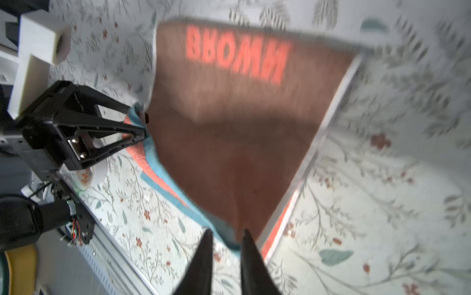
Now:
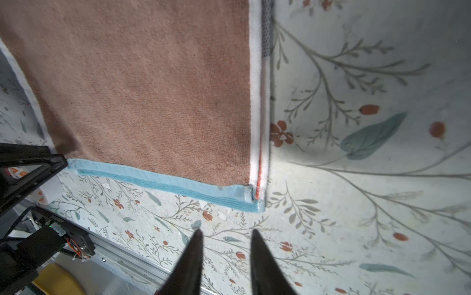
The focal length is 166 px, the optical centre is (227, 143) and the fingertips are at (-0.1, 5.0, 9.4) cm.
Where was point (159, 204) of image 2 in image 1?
[183, 232]
